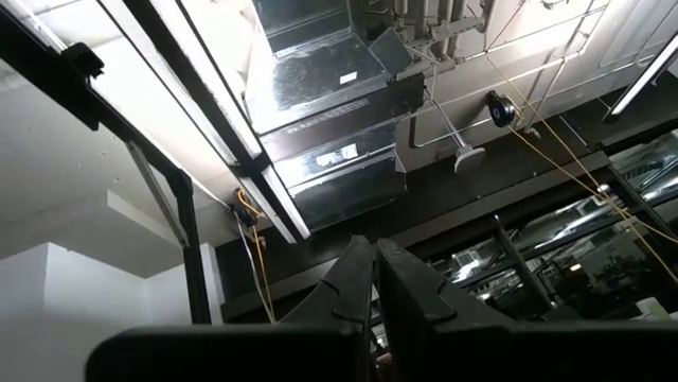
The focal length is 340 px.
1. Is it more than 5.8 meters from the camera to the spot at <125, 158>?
No
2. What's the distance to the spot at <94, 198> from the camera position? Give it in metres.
Approximately 2.79 meters
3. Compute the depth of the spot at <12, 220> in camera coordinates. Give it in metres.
Approximately 2.69 meters
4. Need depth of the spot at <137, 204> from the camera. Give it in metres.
Approximately 3.03 meters
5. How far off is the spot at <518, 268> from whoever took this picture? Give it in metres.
Approximately 4.13 meters
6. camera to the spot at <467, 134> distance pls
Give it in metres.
Approximately 4.07 meters
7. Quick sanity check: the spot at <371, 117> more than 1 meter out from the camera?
Yes
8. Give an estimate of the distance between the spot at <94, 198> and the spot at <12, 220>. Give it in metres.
Approximately 0.62 meters
